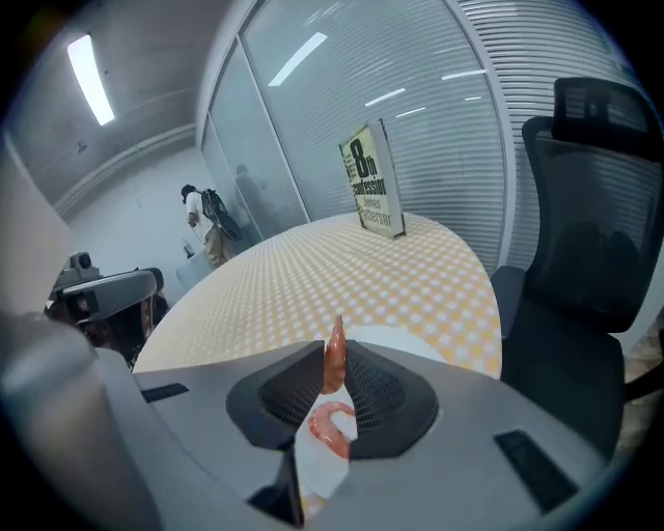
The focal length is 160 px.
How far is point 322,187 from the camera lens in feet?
2.84

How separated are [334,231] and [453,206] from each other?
47.1 cm

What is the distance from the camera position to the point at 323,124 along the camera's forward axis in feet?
2.03

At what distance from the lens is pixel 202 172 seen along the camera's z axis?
2004 mm

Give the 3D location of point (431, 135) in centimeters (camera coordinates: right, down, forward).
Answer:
(34.6, -45.3, 40.1)

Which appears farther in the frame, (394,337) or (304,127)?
(304,127)

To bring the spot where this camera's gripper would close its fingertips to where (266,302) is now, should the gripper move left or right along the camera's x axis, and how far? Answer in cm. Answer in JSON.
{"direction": "left", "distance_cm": 12.5}

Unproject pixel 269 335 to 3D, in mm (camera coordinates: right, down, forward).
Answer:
(-93, 105, 211)

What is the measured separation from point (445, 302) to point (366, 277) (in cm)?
12.6

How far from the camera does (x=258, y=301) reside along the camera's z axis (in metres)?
0.31

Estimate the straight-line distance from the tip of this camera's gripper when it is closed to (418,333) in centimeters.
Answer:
10.3

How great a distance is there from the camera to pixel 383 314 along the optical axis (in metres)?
0.18

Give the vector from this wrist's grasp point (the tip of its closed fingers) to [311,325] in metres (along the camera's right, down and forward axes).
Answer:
(-0.021, 0.030, 0.098)

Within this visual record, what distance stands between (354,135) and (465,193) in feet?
1.51

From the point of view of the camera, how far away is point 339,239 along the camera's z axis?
45.5 centimetres

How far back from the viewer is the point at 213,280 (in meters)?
0.57

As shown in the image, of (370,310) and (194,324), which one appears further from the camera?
(194,324)

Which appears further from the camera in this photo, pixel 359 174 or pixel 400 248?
pixel 359 174

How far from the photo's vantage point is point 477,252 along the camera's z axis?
502 millimetres

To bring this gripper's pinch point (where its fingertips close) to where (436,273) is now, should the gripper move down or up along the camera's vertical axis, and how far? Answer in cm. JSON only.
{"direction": "up", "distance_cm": 4.0}

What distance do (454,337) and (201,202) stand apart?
2.50 meters

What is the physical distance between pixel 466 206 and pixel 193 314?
3.219ft

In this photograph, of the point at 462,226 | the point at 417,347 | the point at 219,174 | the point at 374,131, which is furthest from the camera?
the point at 219,174

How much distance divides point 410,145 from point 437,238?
441 mm

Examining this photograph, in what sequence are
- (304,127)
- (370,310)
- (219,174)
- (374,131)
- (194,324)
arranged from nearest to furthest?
1. (370,310)
2. (374,131)
3. (194,324)
4. (304,127)
5. (219,174)

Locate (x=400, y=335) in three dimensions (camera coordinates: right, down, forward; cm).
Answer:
(6.8, 7.1, 14.1)

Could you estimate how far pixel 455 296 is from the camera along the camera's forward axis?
0.523 feet
